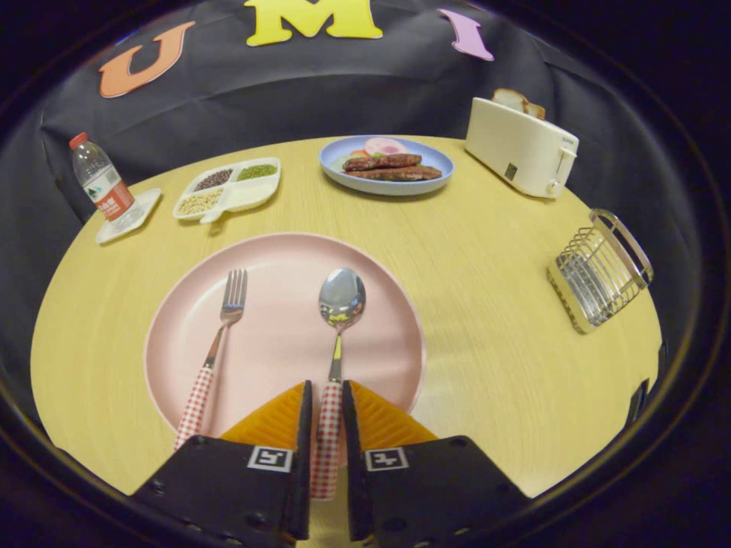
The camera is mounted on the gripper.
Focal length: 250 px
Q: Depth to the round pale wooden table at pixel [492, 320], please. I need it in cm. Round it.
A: Approximately 19 cm
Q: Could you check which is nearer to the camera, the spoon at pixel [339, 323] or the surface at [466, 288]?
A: The spoon at pixel [339, 323]
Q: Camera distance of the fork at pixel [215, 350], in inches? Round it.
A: Approximately 6 in
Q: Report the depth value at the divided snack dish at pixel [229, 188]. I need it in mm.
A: Approximately 286 mm
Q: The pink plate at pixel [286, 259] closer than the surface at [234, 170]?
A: Yes
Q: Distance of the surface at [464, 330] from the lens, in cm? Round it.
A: Approximately 19 cm
